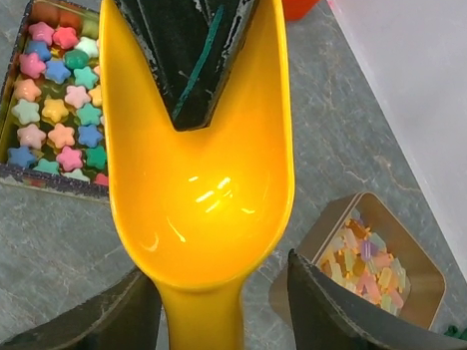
sideways alignment to the yellow scoop:
left: 0.8 cm
depth of the yellow scoop:
13.5 cm
